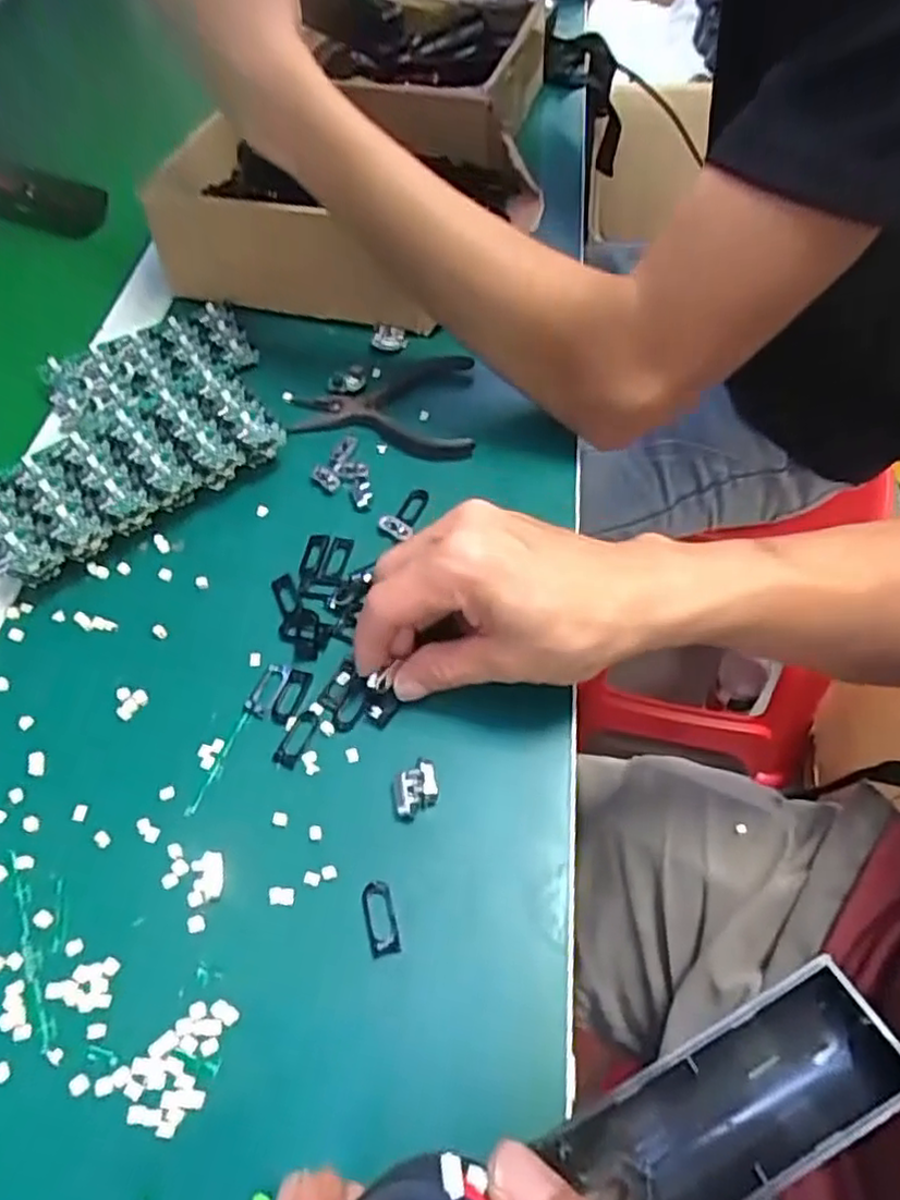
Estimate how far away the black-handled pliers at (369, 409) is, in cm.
47.1
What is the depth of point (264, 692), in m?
0.358
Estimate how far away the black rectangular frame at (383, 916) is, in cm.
30.2
